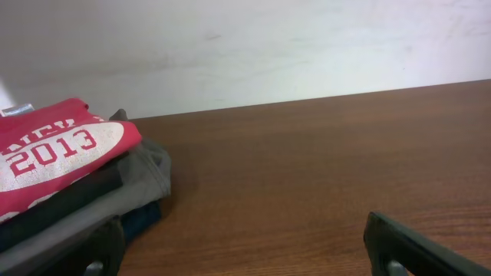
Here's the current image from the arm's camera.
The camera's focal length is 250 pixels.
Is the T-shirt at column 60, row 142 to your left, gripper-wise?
yes
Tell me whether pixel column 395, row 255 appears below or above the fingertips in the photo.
below
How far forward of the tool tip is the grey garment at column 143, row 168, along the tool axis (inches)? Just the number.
8.0
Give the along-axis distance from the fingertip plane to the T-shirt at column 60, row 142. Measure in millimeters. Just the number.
164
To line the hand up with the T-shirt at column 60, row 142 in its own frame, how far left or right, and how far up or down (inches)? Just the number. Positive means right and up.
[-7.8, -1.9]
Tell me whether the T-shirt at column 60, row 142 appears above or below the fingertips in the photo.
above
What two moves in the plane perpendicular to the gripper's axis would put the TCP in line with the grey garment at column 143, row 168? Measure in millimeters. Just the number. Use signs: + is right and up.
[-134, -106]
